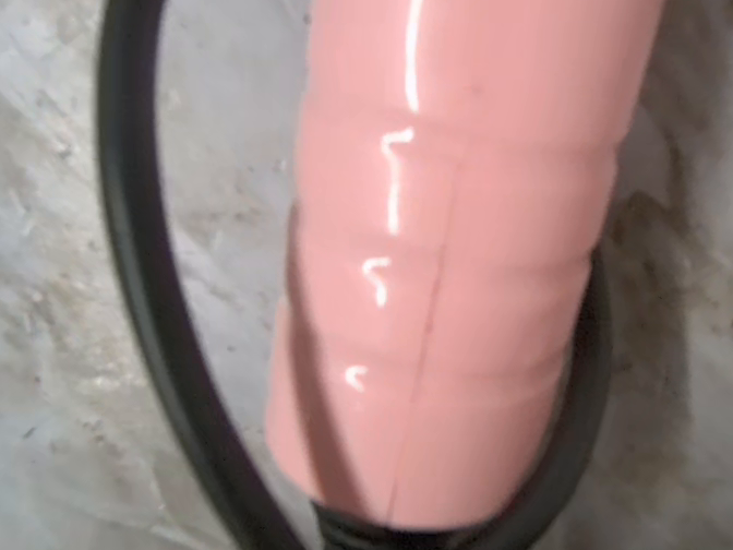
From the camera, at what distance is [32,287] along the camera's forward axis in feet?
0.39

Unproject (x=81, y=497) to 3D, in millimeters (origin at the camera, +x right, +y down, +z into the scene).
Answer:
(-43, 32, 127)

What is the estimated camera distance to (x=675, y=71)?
0.09 meters

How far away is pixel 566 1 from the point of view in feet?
0.20

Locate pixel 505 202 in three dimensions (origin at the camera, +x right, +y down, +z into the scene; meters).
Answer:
(0.014, -0.007, 0.069)

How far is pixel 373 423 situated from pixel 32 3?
0.229 feet

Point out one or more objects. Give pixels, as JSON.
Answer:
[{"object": "black cord", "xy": [146, 135]}]

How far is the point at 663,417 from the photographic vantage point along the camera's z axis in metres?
0.10

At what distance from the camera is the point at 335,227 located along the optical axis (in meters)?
0.07

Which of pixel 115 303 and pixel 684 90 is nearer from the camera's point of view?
pixel 684 90

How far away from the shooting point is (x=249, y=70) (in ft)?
0.34

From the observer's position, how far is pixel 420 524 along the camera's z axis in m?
0.08

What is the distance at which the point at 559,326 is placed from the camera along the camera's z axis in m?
0.08

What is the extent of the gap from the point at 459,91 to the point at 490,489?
42 mm

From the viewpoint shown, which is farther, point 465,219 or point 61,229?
point 61,229

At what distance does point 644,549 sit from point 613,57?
0.08 meters

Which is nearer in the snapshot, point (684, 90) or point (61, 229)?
point (684, 90)
